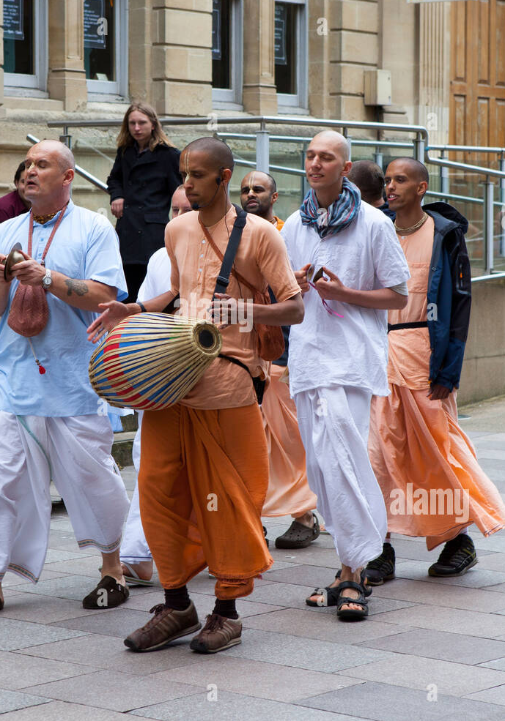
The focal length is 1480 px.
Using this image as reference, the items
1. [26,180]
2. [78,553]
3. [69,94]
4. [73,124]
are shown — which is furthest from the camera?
[69,94]

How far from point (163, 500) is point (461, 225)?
7.66 ft

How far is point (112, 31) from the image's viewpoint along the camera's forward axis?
15.6 m

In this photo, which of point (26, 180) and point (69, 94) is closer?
point (26, 180)

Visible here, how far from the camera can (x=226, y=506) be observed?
5.49 m

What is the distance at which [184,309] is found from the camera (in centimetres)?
564

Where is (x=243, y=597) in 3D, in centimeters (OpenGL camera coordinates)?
(-4, -101, -630)

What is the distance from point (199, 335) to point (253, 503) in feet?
2.34

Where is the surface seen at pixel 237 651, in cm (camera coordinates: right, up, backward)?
(-6, -110, -559)

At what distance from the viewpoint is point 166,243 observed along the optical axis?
19.1 feet

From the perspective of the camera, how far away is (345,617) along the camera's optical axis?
6.05 meters

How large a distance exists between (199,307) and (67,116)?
924 centimetres

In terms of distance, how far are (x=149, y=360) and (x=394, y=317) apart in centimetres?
205

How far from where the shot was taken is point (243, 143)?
37.3 ft

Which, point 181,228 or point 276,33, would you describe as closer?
point 181,228

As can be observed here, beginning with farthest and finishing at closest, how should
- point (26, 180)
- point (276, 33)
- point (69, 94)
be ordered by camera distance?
point (276, 33) > point (69, 94) > point (26, 180)

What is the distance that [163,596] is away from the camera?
653 centimetres

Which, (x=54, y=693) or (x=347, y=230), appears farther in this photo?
(x=347, y=230)

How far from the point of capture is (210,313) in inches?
214

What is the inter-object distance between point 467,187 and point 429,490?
25.1 feet

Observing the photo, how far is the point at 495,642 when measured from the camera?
18.9ft

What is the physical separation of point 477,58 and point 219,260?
50.6 feet

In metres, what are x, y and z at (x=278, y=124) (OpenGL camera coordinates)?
(0.21, 1.88, -11.73)
